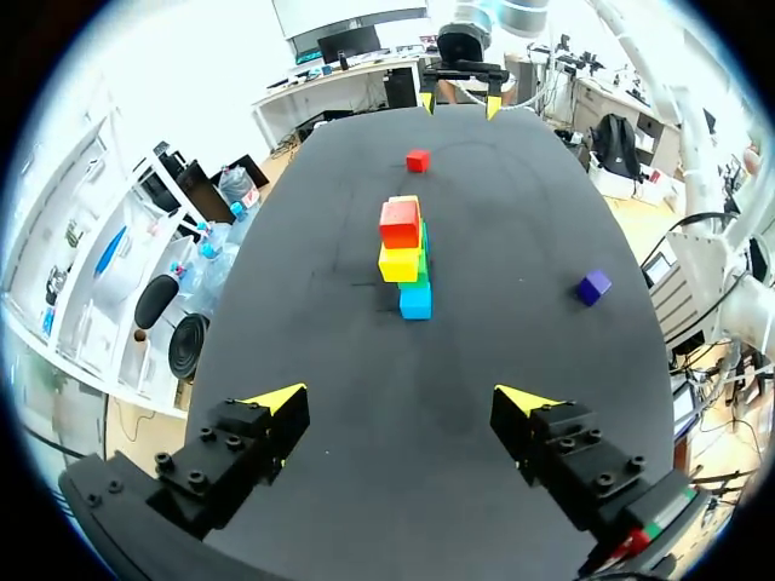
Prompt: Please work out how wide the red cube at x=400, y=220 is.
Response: Roughly 32 mm.

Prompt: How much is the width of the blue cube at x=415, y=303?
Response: Roughly 32 mm.

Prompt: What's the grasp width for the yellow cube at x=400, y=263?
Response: Roughly 34 mm.

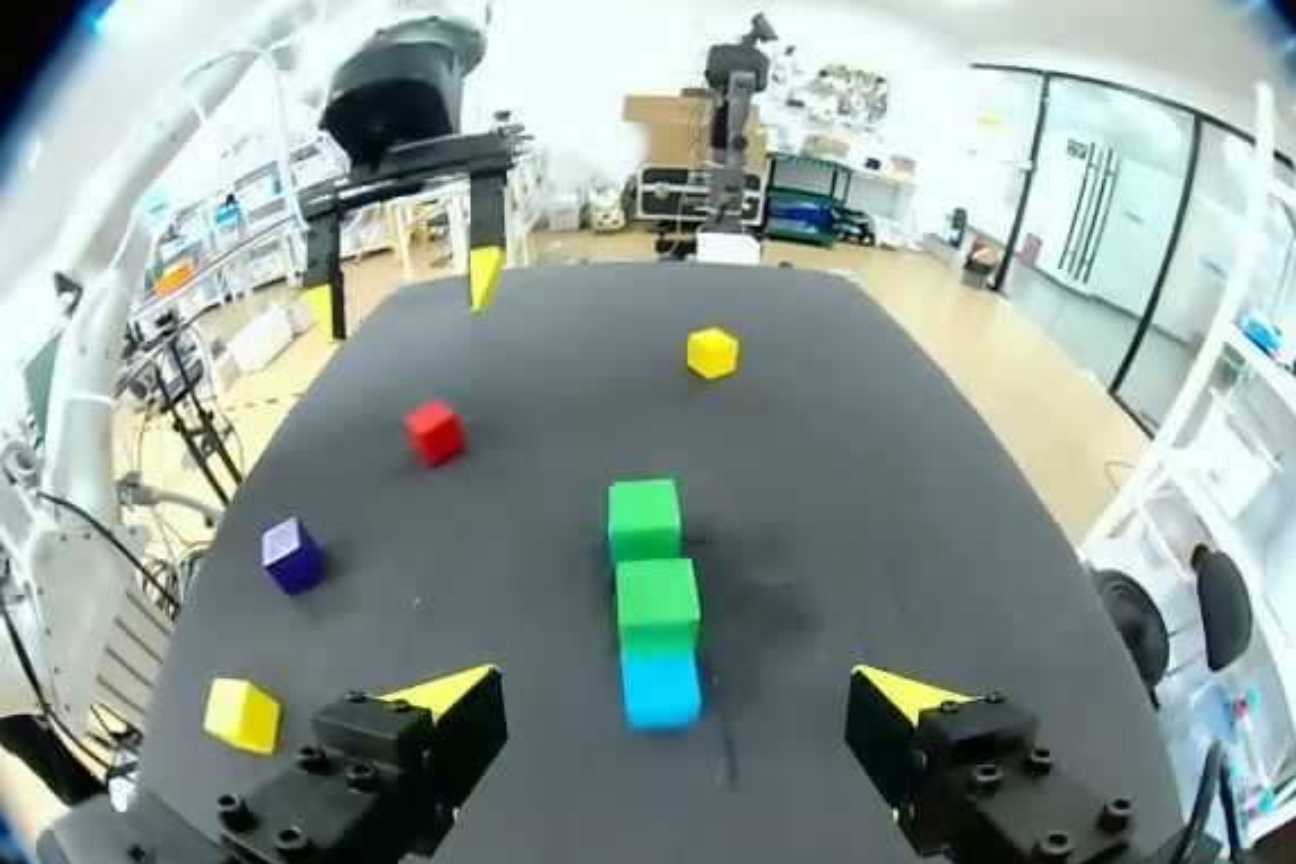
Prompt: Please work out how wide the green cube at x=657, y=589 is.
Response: Roughly 30 mm.

